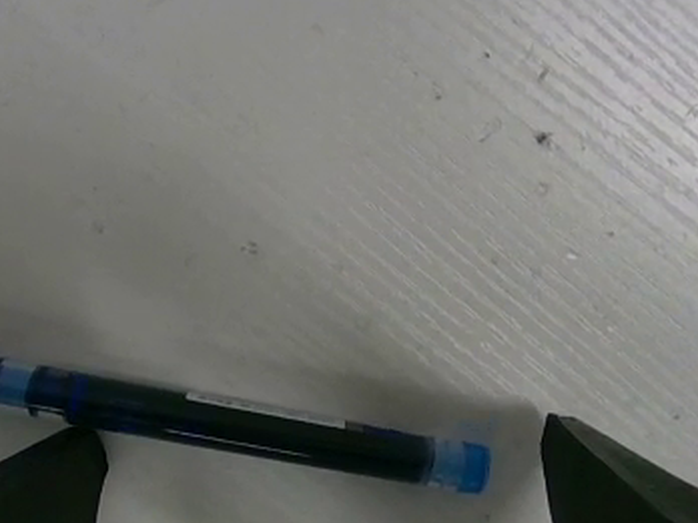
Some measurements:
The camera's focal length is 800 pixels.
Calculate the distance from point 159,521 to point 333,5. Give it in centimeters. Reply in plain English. Around 10.0 centimetres, point to point.
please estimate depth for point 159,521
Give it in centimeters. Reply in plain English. About 14.9 centimetres.
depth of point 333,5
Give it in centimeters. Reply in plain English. About 13.9 centimetres from the camera.
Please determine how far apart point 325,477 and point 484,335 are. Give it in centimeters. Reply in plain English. Around 4.1 centimetres, point to point.
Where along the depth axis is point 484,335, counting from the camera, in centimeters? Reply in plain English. I'd estimate 14.7 centimetres.
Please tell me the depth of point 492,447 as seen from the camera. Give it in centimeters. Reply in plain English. I'd say 15.0 centimetres.
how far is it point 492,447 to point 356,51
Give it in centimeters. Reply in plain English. roughly 7.7 centimetres
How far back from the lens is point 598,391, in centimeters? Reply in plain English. Around 14.9 centimetres.
